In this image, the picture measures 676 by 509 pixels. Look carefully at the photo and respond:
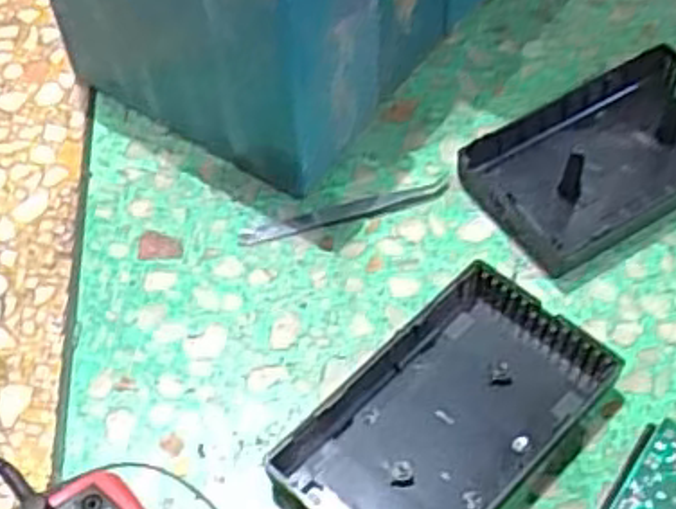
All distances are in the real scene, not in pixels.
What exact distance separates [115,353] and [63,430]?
4.7cm

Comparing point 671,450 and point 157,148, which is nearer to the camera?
point 671,450

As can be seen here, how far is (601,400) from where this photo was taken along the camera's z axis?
479mm

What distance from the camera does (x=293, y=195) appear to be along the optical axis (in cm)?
56.8

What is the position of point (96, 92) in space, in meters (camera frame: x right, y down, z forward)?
(-0.144, -0.096, 0.612)

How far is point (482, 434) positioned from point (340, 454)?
0.221 ft

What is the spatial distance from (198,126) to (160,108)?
0.096 feet

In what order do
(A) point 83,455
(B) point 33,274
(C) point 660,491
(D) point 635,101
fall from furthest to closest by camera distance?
1. (D) point 635,101
2. (B) point 33,274
3. (A) point 83,455
4. (C) point 660,491

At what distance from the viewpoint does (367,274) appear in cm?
53.7

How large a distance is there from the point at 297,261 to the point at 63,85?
7.82 inches

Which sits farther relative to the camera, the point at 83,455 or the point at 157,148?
the point at 157,148

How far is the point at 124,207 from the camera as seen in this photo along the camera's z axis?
563 millimetres

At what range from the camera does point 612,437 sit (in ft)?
1.562

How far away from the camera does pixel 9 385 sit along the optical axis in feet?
1.634

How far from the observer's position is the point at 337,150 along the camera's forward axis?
569 millimetres

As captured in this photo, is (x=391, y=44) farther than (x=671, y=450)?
Yes

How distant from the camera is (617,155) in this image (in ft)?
1.929

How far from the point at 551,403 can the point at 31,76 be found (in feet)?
1.215

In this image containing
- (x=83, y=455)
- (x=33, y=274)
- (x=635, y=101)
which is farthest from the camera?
(x=635, y=101)

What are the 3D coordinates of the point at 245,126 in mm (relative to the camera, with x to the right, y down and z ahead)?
(-51, -70, 564)

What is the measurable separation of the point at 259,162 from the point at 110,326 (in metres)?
0.125

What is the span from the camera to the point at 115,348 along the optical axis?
508mm

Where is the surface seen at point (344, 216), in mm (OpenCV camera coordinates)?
(3, -20, 557)
